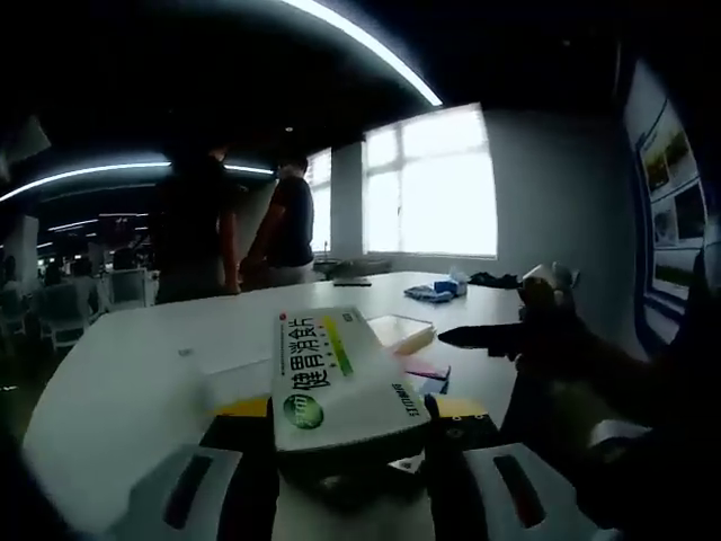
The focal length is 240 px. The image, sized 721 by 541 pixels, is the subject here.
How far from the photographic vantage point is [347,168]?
2911mm

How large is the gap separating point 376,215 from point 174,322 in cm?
252.1

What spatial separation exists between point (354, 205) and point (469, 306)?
2428 mm

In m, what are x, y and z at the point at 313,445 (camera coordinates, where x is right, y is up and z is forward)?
(-0.017, -0.060, 0.072)

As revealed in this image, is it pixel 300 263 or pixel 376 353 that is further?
pixel 300 263

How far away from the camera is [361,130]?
8.841ft

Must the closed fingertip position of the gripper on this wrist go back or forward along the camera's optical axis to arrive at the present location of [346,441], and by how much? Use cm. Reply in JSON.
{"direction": "back", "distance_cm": 4.9}

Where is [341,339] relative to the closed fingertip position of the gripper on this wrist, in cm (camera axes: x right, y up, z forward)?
(-0.8, 1.7, 1.5)

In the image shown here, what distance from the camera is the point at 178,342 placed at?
448 millimetres

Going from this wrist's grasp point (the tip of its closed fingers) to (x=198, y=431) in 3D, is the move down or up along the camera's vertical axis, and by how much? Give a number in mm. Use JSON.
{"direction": "down", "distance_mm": 124}

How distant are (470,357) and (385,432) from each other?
37.6 cm

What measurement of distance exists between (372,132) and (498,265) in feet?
7.344

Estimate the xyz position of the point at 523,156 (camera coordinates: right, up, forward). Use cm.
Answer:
(147.3, 114.4, 152.4)

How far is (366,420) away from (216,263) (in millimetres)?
1233

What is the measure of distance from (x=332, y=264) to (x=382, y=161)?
141.5 centimetres

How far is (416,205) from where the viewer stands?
2.430m

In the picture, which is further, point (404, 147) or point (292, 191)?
point (404, 147)

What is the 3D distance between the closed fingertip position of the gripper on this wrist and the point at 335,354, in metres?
0.016

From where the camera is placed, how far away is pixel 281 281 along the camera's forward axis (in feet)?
4.509

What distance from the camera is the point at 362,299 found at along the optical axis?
3.015 feet

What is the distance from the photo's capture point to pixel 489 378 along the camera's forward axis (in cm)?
31.3

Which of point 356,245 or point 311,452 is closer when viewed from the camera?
point 311,452

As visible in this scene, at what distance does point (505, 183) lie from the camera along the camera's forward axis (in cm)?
171.4

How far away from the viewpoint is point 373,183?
108.08 inches

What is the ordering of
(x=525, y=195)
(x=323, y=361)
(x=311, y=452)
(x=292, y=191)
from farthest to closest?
(x=525, y=195), (x=292, y=191), (x=323, y=361), (x=311, y=452)

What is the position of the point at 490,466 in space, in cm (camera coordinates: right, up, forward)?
(4.0, -5.5, 4.8)

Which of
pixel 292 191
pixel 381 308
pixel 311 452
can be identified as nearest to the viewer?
pixel 311 452
